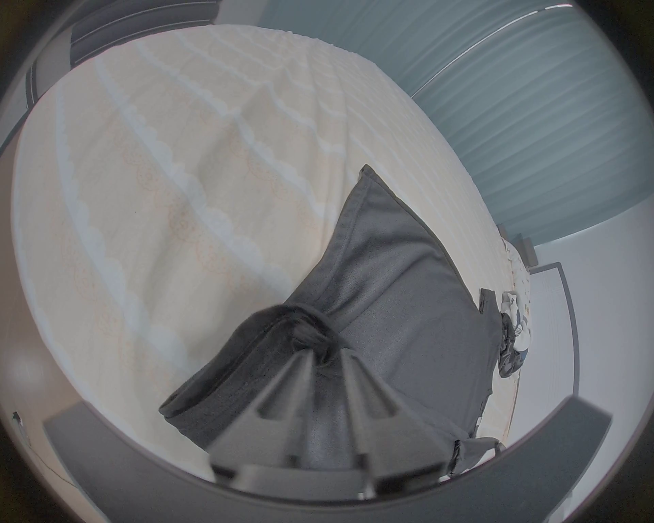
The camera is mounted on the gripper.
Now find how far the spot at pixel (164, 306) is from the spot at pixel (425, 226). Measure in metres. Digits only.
0.30
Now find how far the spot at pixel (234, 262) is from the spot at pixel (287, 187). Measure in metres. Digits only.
0.08
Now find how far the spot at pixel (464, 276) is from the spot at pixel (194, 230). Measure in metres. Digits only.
0.43
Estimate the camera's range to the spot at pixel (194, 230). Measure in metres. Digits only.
0.10
